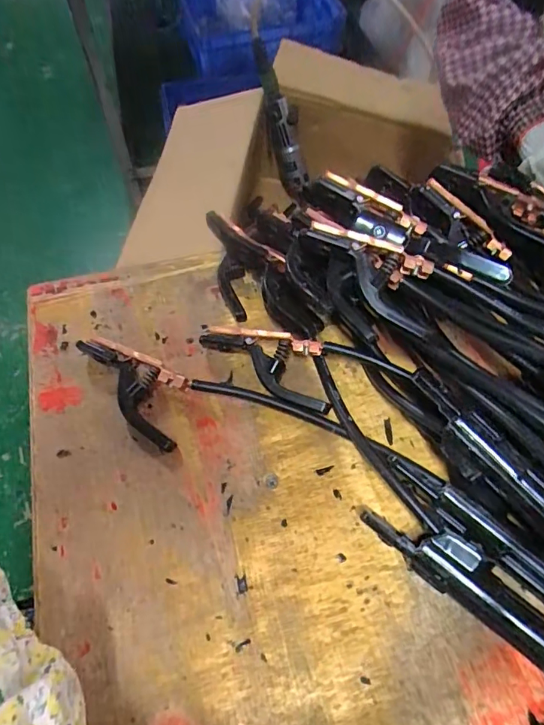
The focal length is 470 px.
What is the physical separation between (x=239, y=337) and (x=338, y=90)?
65.5 centimetres

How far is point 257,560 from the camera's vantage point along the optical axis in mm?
324

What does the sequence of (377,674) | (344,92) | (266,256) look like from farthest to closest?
1. (344,92)
2. (266,256)
3. (377,674)

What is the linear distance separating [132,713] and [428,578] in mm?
198

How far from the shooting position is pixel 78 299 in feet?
1.395

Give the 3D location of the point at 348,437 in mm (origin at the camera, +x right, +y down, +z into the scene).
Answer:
(59, 58, 361)

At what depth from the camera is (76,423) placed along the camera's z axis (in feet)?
1.207

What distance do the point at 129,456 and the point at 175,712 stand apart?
0.543 feet

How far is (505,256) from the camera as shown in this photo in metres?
0.393

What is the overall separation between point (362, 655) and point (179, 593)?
12.4cm

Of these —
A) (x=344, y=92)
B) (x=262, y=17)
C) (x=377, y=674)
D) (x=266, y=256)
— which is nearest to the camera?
(x=377, y=674)

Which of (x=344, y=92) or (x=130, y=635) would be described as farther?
(x=344, y=92)

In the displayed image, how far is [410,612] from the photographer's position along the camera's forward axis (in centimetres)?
30.8

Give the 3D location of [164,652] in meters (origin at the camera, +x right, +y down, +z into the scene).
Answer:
(-0.068, 0.183, 0.297)

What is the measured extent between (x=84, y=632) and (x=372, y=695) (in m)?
0.185

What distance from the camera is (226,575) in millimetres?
319

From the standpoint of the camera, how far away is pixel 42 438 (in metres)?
0.361

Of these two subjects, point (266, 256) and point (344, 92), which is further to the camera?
point (344, 92)

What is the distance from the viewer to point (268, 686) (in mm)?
289

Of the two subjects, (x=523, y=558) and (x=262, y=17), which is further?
(x=262, y=17)

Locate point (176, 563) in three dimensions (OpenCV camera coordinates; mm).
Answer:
(-66, 138, 323)

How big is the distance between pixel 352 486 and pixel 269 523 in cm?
6.7

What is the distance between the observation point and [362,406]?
1.243 feet
